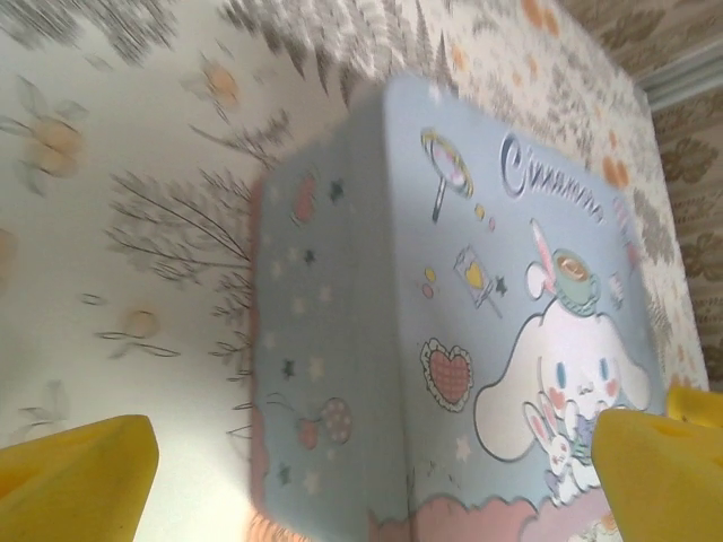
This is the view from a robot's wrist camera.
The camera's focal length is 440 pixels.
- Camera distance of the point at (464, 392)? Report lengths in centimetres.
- 10.5 cm
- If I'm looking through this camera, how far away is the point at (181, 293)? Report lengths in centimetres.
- 13.9 cm
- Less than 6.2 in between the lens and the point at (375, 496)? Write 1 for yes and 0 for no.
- 1
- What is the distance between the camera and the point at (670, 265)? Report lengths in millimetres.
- 528 mm
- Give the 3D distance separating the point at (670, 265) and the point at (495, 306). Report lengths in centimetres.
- 52.8 cm
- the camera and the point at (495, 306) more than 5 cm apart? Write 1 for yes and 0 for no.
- 1
